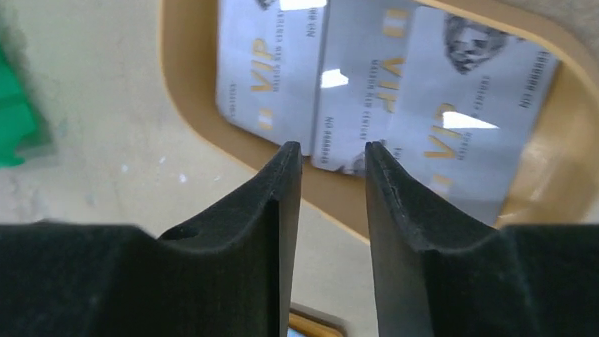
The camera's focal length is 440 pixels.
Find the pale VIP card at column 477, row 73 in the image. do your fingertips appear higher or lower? Lower.
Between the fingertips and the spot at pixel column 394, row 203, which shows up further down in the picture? The spot at pixel column 394, row 203.
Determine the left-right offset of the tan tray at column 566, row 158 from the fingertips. 9 cm right.
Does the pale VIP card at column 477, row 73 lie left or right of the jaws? Right.
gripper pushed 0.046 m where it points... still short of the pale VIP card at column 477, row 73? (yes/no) No.
